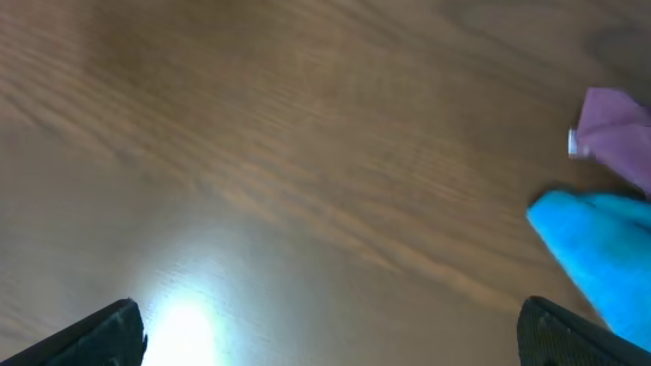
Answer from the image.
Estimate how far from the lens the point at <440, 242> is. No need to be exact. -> 344 millimeters
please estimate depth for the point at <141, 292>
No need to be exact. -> 353 millimeters
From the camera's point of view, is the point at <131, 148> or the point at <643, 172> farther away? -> the point at <131, 148>
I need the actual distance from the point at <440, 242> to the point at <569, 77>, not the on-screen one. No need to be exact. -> 191 millimeters
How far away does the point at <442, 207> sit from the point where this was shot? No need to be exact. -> 347 millimeters
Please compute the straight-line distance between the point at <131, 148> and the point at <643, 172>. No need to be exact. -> 446 millimeters
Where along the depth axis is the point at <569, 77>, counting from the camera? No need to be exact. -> 352 millimeters
